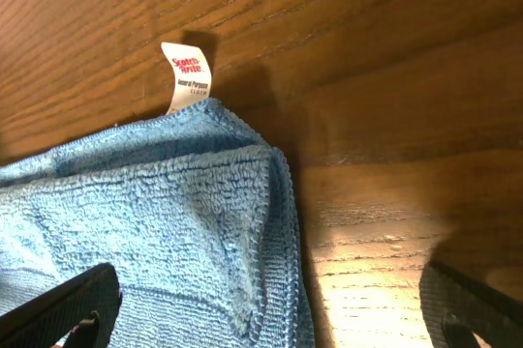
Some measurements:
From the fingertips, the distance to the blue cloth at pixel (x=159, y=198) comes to 5.2 cm.
